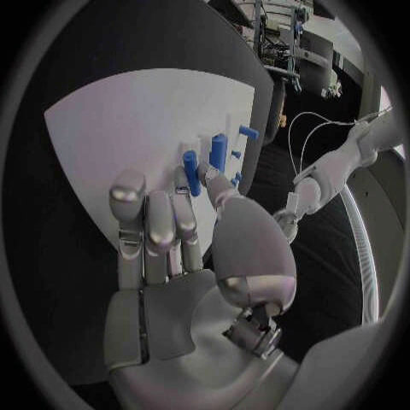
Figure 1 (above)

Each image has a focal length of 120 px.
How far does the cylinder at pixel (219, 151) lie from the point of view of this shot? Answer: 6.1 inches
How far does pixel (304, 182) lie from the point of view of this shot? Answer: 9.9 inches
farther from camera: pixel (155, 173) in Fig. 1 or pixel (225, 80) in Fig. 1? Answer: pixel (225, 80) in Fig. 1
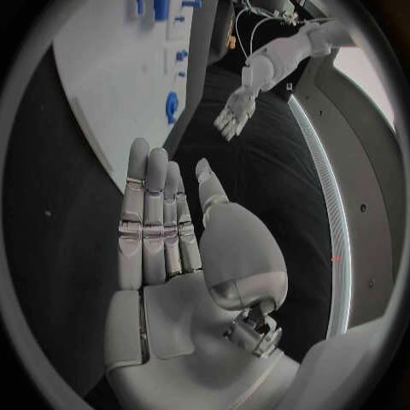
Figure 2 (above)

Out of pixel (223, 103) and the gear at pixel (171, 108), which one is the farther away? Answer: pixel (223, 103)
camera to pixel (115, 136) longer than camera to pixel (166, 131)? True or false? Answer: false
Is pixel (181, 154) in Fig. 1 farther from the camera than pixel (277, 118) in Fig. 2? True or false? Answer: false
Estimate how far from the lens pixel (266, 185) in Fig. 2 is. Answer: 34.0 inches
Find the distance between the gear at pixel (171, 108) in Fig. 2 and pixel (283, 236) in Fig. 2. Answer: 36.1 inches
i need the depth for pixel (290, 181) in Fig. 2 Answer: 36.4 inches
